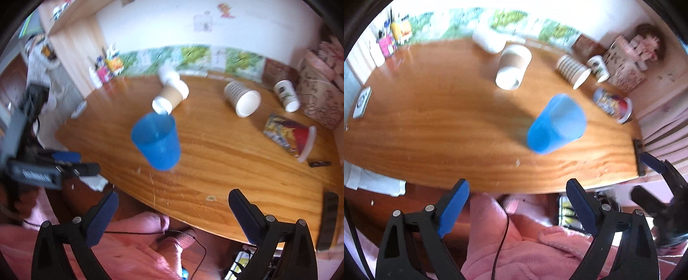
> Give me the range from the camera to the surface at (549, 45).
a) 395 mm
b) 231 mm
a) 395 mm
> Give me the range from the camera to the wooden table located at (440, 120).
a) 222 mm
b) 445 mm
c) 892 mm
a) 222 mm
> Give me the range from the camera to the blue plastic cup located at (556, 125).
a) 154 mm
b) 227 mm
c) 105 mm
a) 154 mm
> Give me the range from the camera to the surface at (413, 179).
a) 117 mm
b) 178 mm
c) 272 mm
b) 178 mm
